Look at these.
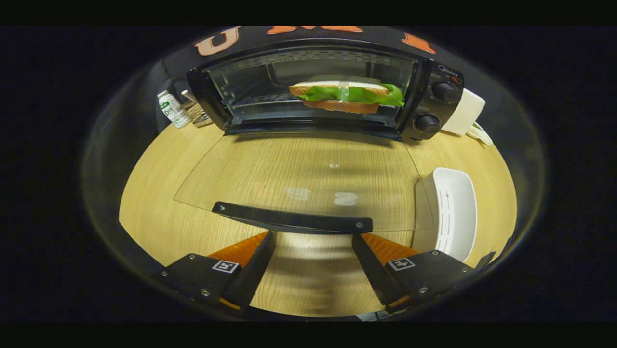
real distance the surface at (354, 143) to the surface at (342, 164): 5.3 cm
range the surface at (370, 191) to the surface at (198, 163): 33.3 cm
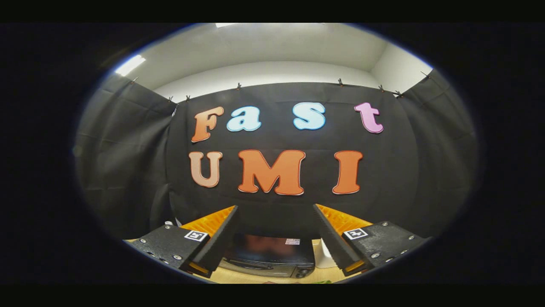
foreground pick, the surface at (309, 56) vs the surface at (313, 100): The surface at (313, 100)
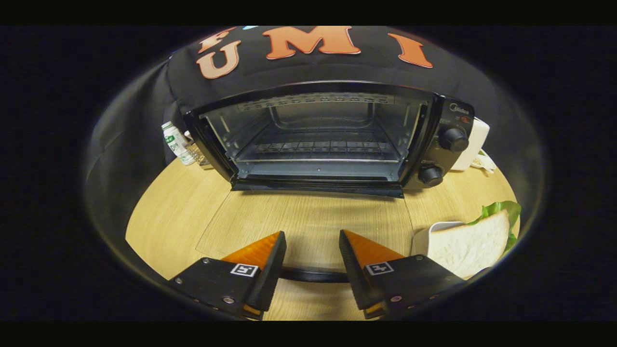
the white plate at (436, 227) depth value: 15.4 cm
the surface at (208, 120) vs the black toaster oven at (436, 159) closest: The black toaster oven at (436, 159)
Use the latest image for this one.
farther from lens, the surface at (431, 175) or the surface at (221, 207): The surface at (221, 207)
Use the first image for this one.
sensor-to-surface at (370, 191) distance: 19.9 cm
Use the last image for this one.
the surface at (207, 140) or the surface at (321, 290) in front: The surface at (321, 290)
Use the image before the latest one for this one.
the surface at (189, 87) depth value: 172.1 cm
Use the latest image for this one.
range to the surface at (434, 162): 15.4 cm
